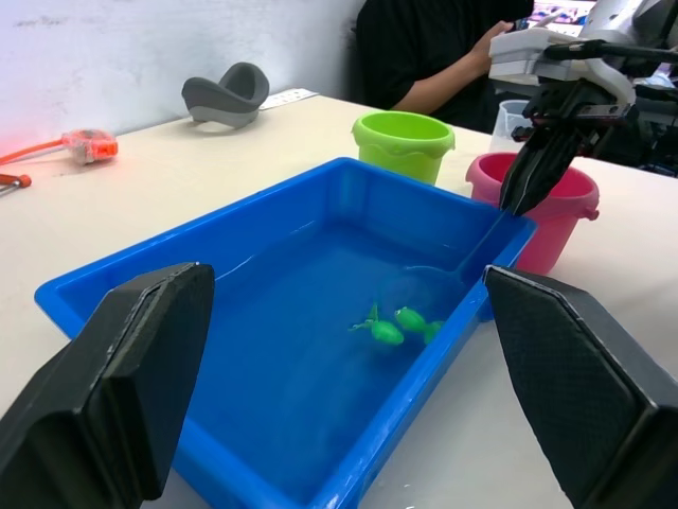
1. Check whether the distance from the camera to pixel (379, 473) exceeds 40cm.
No
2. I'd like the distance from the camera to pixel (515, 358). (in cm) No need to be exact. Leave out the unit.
9
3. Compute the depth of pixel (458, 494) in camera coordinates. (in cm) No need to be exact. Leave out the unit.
22
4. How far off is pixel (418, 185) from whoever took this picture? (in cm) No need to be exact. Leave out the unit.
37
